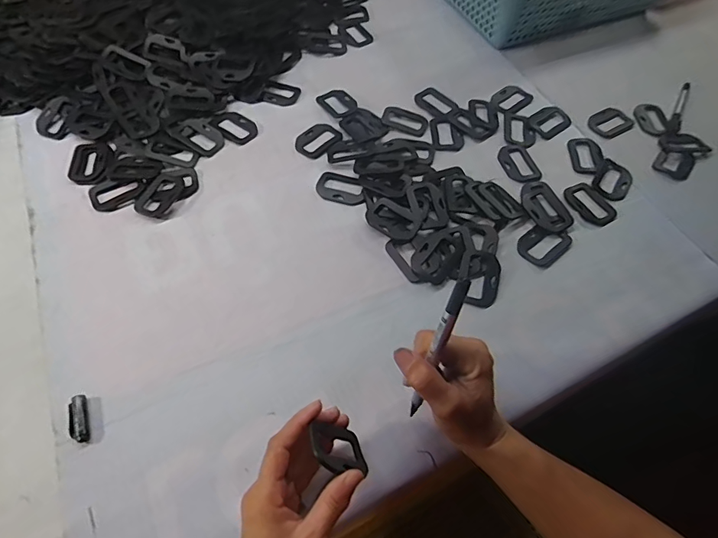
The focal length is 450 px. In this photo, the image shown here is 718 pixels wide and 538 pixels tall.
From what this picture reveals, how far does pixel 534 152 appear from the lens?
0.580 metres

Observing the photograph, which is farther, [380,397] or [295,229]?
[295,229]

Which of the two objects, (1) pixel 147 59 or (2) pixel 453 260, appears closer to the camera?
(2) pixel 453 260

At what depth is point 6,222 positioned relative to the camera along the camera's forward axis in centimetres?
50.0

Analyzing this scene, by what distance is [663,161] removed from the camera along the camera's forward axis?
0.580 m

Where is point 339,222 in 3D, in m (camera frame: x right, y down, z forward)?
(-0.022, -0.054, 0.516)

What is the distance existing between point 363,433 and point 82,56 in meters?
0.611

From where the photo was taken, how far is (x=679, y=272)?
19.30 inches

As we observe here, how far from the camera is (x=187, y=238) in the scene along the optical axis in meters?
0.501

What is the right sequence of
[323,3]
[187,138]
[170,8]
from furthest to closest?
[323,3]
[170,8]
[187,138]

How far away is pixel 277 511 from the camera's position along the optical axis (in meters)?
0.304

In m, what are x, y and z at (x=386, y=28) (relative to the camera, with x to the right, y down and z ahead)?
(0.045, -0.390, 0.725)

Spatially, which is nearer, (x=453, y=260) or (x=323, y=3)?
(x=453, y=260)

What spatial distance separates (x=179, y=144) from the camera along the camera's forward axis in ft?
1.860

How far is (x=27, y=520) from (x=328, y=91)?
577 millimetres

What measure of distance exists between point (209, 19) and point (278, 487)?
2.120 ft

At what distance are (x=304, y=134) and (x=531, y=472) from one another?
18.29 inches

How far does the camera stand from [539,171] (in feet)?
1.852

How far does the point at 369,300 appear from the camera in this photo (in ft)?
1.493

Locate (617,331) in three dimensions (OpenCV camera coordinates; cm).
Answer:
(26.1, 6.3, 45.2)

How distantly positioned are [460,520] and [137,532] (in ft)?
1.084

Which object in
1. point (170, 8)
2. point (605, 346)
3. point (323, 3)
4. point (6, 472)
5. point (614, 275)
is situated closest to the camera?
point (6, 472)

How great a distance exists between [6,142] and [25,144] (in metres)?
0.026
